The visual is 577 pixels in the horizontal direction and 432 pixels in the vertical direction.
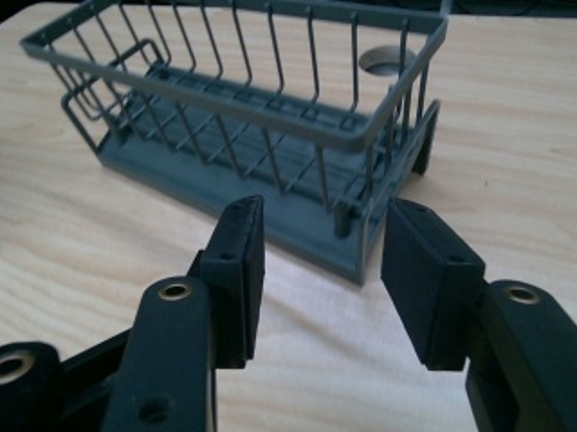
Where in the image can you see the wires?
(273, 135)

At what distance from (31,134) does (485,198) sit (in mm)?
386

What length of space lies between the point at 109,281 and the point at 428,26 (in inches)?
8.92

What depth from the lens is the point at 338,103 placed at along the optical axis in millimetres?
315

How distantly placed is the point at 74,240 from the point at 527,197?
11.48 inches

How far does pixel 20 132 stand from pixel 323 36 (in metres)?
0.303

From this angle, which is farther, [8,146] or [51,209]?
[8,146]

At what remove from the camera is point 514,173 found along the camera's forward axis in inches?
9.49

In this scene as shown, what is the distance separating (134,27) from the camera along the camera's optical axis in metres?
0.475

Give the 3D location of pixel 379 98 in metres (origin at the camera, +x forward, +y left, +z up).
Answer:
(0.310, -0.073, 0.094)

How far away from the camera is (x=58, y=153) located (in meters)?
0.337

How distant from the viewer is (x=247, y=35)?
1.359 feet

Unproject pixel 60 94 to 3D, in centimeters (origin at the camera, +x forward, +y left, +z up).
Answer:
(40.1, 23.3, 12.5)

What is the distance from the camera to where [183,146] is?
27.3cm

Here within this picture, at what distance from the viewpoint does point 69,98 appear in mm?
274

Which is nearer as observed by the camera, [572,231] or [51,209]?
[572,231]

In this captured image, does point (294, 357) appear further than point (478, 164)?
No

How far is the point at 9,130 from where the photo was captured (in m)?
0.373
